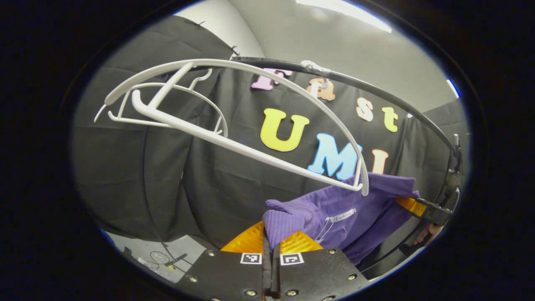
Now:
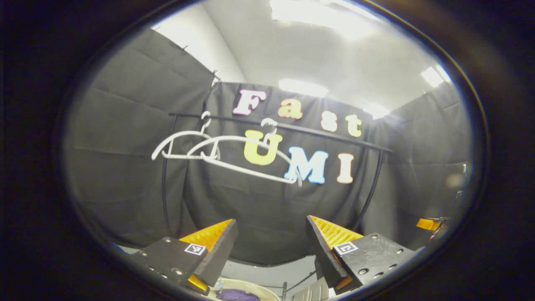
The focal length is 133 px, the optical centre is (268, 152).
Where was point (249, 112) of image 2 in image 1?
[271, 87]
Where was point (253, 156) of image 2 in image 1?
[272, 139]
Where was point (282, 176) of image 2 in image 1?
[306, 168]
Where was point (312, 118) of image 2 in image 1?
[346, 103]
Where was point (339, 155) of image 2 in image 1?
[373, 151]
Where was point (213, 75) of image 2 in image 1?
[232, 50]
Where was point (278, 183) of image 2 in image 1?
[299, 177]
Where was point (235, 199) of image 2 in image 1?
[242, 191]
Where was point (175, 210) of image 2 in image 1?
[171, 197]
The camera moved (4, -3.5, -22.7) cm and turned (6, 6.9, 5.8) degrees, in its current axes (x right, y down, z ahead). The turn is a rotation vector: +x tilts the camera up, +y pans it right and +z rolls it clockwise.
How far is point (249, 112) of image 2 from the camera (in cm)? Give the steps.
Match in image 1: (271, 87)
Lens distortion: too large to triangulate
Estimated depth ≈ 121.8 cm
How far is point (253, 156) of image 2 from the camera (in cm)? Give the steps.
Match in image 1: (272, 139)
Lens distortion: small
With the camera's turn undone = (272, 139) rotated by (-6, -6.9, -5.8) degrees = (255, 153)
Disparity in y = 153 − 156 = -3 px, too small to triangulate
Estimated depth ≈ 113.4 cm
